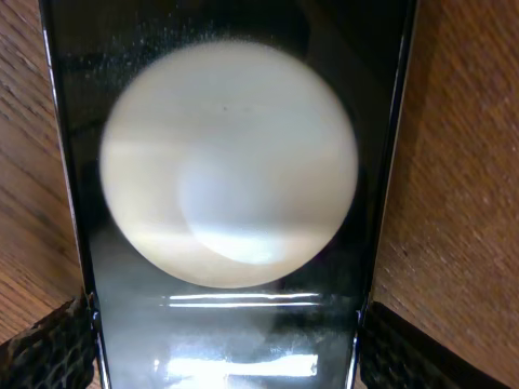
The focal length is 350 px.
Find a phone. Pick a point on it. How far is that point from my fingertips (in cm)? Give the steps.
Where the fingertips would meet: at (230, 319), depth: about 9.5 cm
Phone: at (191, 335), depth: about 9.7 cm
Forward = object depth - fingertip depth = 9.7 - 9.5 = 0.2 cm
Right of the fingertips: about -1.1 cm
Down from the fingertips: about 0.5 cm
Distance = sqrt(forward^2 + right^2 + down^2) = sqrt(0.2^2 + (-1.1)^2 + 0.5^2) = 1.2 cm
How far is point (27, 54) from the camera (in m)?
0.078
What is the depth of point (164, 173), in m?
0.080
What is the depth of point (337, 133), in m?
0.079
